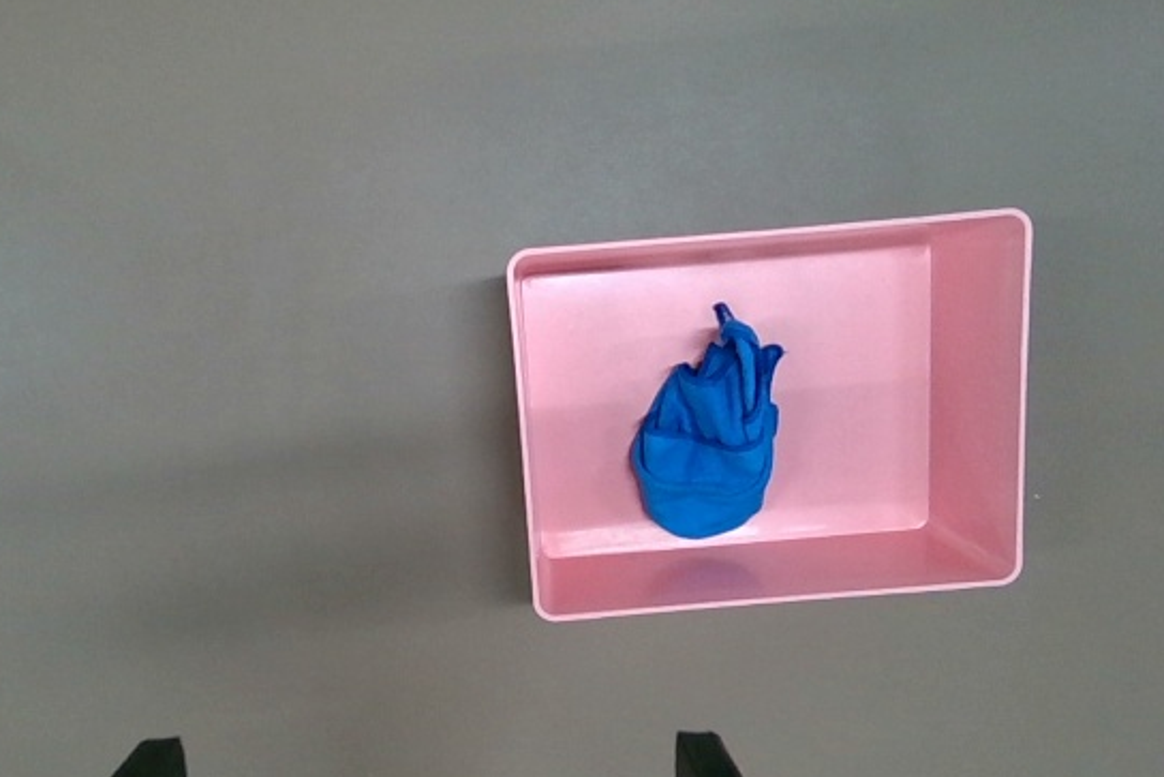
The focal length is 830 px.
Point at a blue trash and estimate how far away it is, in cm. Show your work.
Location: (705, 446)
Edge pixels: (660, 523), (777, 347)
Apparent span = √((777 - 660)² + (523 - 347)²) = 211 px
Actual span ≈ 15.4 cm
Distance = focal length · actual span / apparent span = 830 · 15.4 / 211 = 60.6 cm
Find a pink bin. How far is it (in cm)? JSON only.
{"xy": [985, 414], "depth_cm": 54.9}
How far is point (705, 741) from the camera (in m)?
0.143
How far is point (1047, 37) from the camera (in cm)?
56.5
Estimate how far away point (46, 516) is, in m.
0.639
